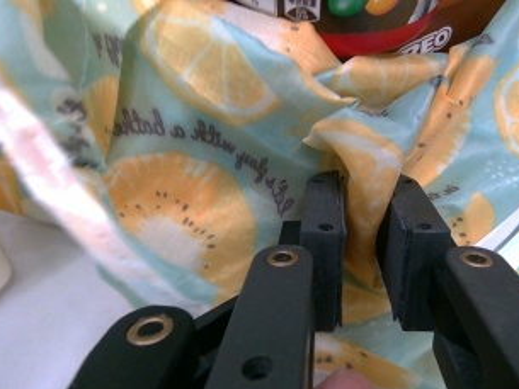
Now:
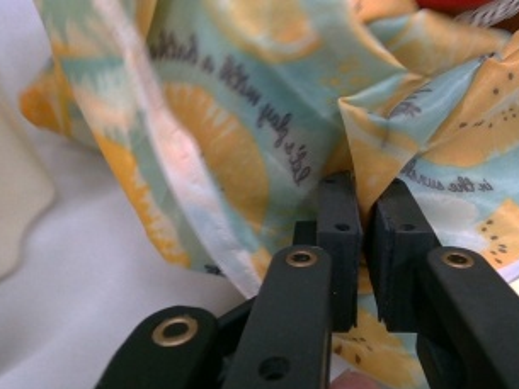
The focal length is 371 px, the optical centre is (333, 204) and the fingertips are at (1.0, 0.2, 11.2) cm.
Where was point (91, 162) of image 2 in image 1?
[50, 236]
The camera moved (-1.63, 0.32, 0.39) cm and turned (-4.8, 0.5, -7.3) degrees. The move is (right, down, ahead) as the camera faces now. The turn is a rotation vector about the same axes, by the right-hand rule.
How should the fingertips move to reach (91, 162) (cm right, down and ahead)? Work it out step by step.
Match in image 1: (50, 236)
Lens distortion: small
Without the rotation = (50, 236) rotated by (4.8, -0.5, 7.3) degrees = (45, 168)
Shift in x = 45 − 91 = -46 px
Pixels from centre = 45 − 333 = -288 px
Depth = (focal length × move right − pixels from centre × move ahead) / shift = (371 × (-1.63) − (-288) × 0.39) / (-46) = (-604.73 − (-112.32)) / (-46) = -492.41 / (-46) = 10.7 cm
Right of the camera = (x − centre x) × depth / focal length = (91 − 333) × 10.7 / 371 = -7.0 cm
Down from the camera = (y − centre y) × depth / focal length = (162 − 204) × 10.7 / 371 = -1.2 cm
Offset = (right, down, depth) − fingertips = (-7.0, -1.2, 10.7) − (1.0, 0.2, 11.2) = (-8.0, -1.4, -0.5) cm
Between the fingers? no
